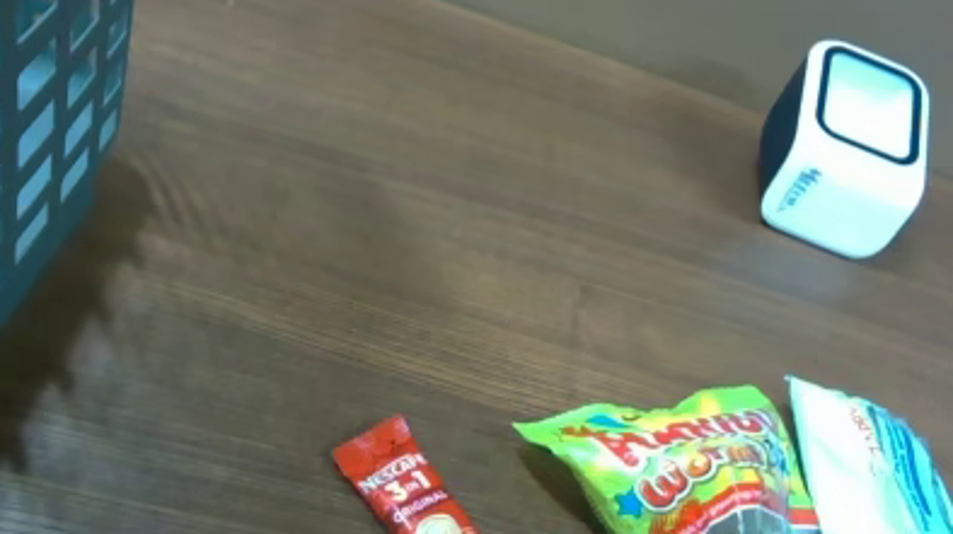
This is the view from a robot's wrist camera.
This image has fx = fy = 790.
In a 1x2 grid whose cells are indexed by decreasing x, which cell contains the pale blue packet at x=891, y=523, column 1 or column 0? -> column 0
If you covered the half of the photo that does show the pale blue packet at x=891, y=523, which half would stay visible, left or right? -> left
